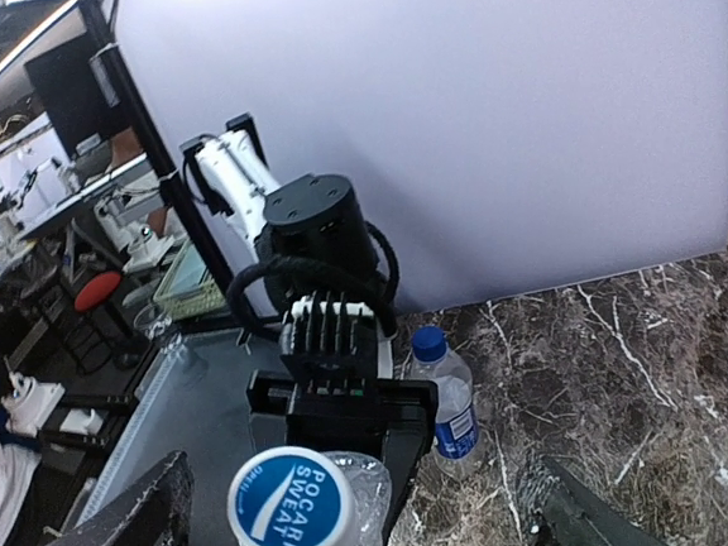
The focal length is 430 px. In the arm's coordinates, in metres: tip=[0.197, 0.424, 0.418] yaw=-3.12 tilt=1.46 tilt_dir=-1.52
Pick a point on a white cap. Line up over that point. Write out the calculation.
White cap: at (291, 507)
Spot straight below the gripper: (355, 477)
Gap right in the picture ≈ -0.014 m
Gap up in the picture ≈ -0.008 m
Picture right, in the arm's axes = (cos(yaw), sin(yaw)) = (cos(-3.12), sin(-3.12)) = (-1.000, -0.022)
Picture up, in the arm's axes = (-sin(yaw), cos(yaw)) = (0.022, -1.000)
Move = gap right × picture right + gap up × picture up = -0.014 × (-1.000, -0.022) + (-0.008) × (0.022, -1.000) = (0.014, 0.008) m
Goal = tip + move = (0.197, 0.424) + (0.014, 0.008) = (0.211, 0.432) m
Length of the move = √(0.014² + 0.008²) = 0.016 m
Lined up before moving (within 0.02 m)? 0.016 < 0.02, so yes
